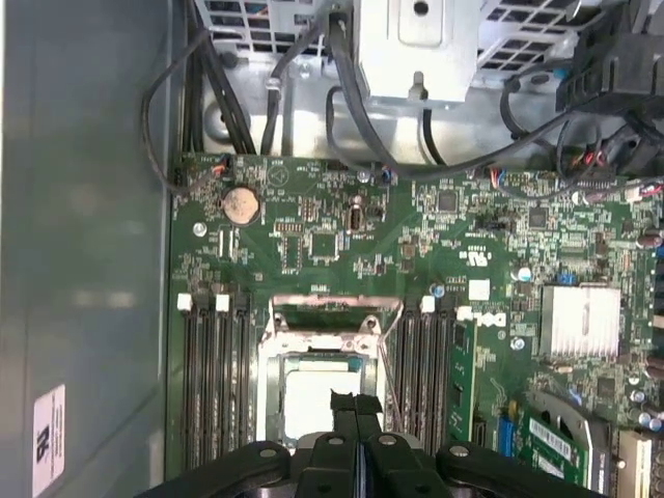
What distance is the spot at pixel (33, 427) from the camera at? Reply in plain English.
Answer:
The camera depth at the spot at pixel (33, 427) is 4.7 in.
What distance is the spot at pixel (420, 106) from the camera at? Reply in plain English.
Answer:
The camera depth at the spot at pixel (420, 106) is 6.9 in.
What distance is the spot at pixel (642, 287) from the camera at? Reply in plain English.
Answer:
The camera depth at the spot at pixel (642, 287) is 10.3 in.
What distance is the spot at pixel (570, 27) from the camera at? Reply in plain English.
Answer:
The camera depth at the spot at pixel (570, 27) is 8.1 in.
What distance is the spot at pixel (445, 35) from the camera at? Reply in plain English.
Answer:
The camera depth at the spot at pixel (445, 35) is 6.5 in.
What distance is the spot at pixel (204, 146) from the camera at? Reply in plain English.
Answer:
The camera depth at the spot at pixel (204, 146) is 10.0 in.
